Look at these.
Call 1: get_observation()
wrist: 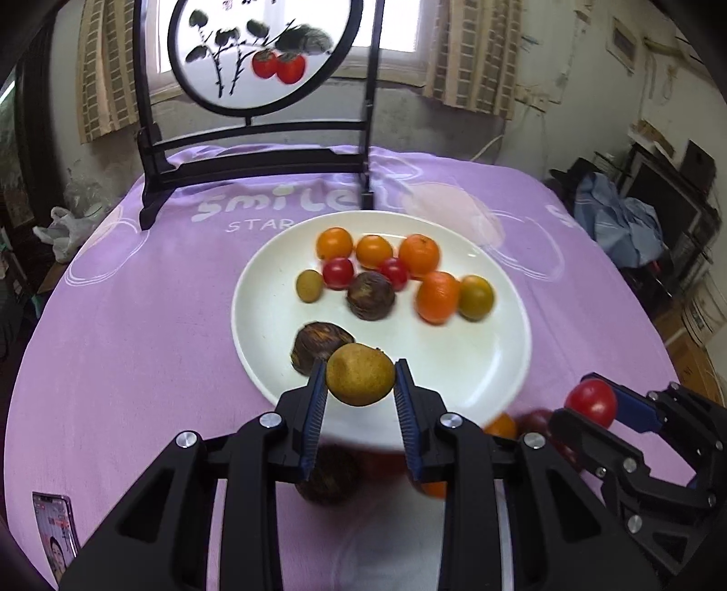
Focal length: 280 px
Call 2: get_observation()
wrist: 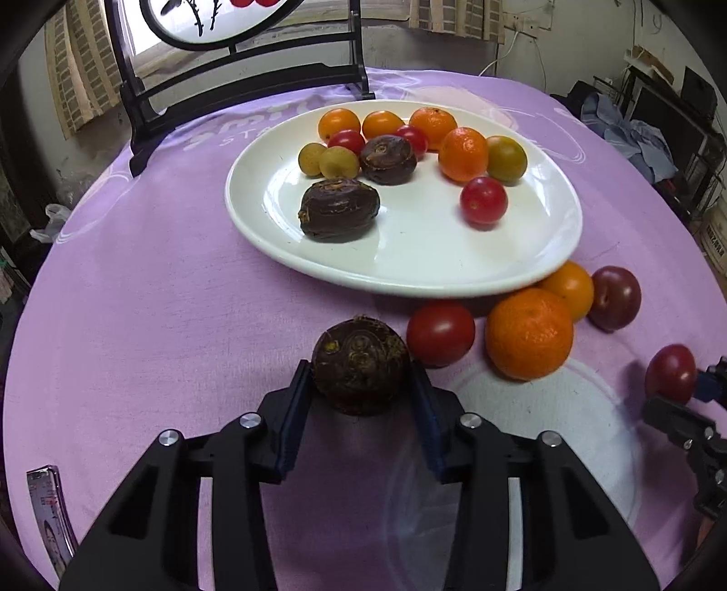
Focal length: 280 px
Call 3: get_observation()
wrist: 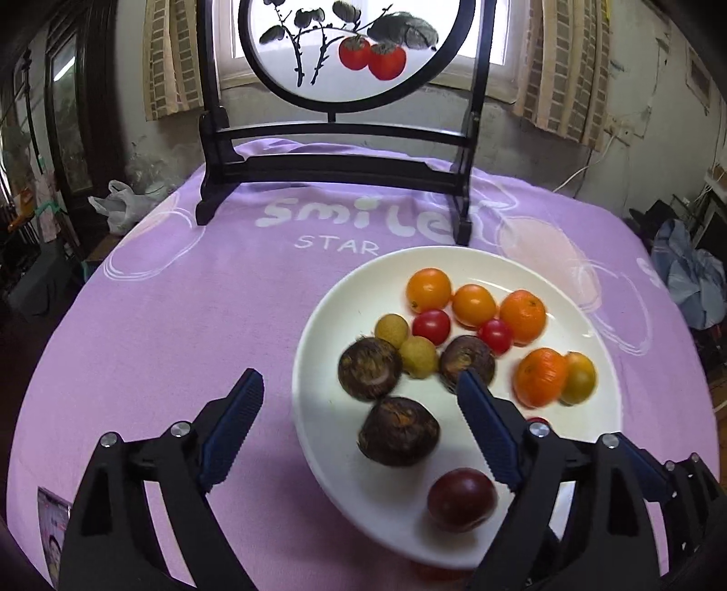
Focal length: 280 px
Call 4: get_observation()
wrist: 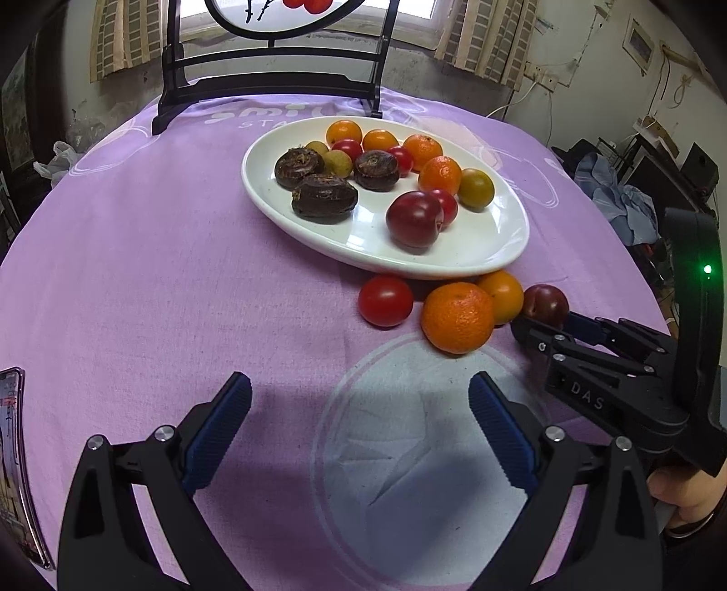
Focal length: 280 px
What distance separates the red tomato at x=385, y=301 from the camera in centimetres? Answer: roughly 15.1 cm
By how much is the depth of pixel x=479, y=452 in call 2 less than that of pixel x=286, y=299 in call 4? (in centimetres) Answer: 10.2 cm
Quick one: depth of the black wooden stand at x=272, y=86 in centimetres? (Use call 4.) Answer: roughly 33.4 cm
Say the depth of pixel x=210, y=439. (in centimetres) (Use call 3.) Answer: roughly 6.7 cm
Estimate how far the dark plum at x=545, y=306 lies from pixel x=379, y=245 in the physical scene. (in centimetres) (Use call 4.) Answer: roughly 12.7 cm
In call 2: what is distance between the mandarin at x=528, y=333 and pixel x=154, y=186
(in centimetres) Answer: roughly 35.0 cm
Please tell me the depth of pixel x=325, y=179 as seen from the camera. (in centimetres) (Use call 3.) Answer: roughly 34.9 cm
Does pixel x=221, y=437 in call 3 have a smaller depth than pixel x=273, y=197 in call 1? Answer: yes
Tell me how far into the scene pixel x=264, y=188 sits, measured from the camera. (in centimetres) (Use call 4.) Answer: roughly 20.2 cm
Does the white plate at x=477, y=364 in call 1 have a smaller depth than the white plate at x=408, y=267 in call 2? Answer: no
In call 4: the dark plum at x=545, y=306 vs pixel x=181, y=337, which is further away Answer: the dark plum at x=545, y=306
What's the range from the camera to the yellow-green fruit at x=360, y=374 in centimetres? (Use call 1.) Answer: roughly 10.6 cm
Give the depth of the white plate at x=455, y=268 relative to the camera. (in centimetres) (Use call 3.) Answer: roughly 24.8 cm
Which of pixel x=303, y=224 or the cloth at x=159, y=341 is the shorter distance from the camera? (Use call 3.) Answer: the cloth at x=159, y=341
